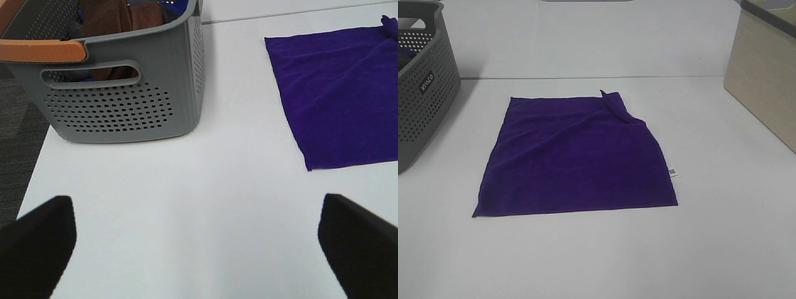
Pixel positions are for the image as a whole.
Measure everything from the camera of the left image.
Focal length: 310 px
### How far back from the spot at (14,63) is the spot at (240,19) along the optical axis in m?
0.33 metres.

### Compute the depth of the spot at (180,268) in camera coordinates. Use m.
0.35 metres.

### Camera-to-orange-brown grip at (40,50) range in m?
0.33 metres.

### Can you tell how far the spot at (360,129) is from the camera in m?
0.44 metres.

